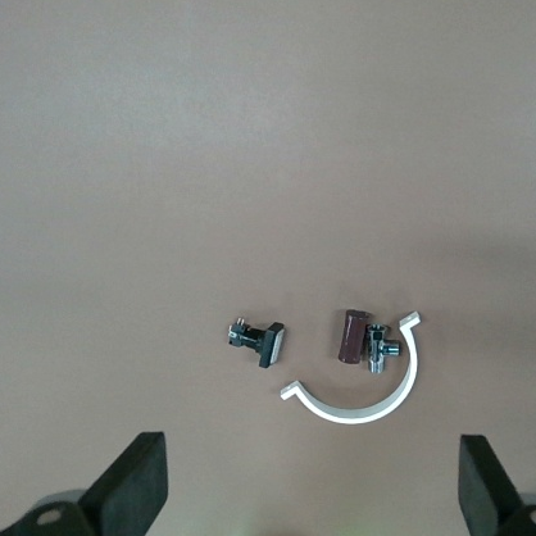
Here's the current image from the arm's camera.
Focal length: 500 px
The horizontal offset in the image from the tool tip to the small metal fitting @ (264, 340) is 8.5 centimetres to the left.
In the gripper's forward direction, the gap from the tips to the small metal fitting @ (264, 340) measures 43.0 centimetres.
